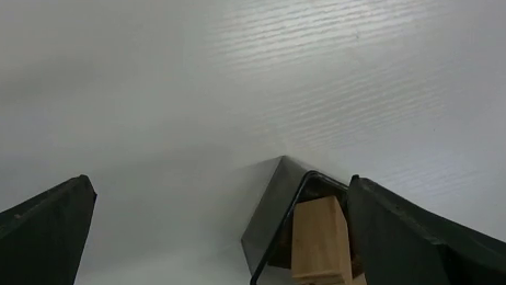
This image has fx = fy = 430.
[INFO] end effector to the light tan block at (320, 244) axial: 32 mm.
[INFO] jaw tip to the bin at (268, 234) distance: 123 mm.
[INFO] the light tan block at (320, 244) horizontal side vs hand: Right.
